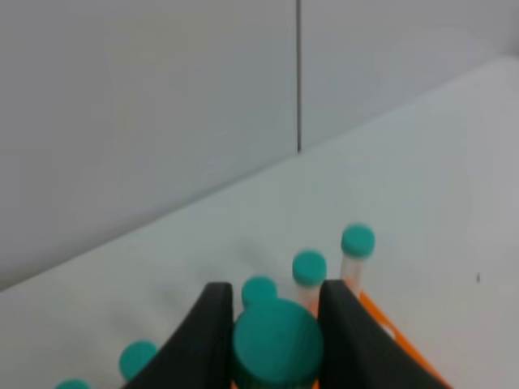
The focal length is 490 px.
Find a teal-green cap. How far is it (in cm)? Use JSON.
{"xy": [276, 335], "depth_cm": 10.6}
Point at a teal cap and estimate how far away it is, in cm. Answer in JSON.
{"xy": [309, 265], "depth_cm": 28.7}
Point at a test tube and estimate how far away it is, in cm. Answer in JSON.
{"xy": [358, 243], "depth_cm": 30.1}
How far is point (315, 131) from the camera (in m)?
0.545
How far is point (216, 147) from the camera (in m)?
0.472
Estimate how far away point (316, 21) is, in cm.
45.0
